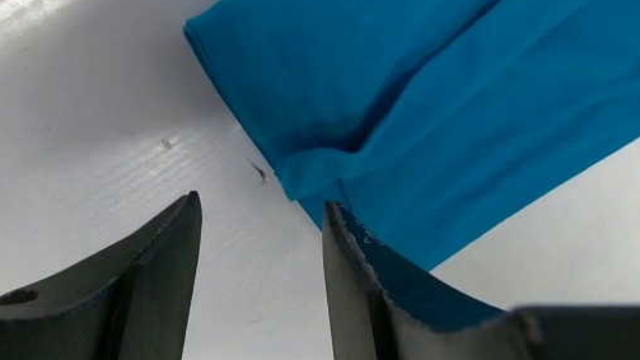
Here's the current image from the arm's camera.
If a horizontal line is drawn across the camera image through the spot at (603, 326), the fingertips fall above it.
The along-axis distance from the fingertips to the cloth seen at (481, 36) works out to 7.9 cm.
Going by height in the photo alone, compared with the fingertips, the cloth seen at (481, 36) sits higher.
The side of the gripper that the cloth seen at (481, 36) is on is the right.
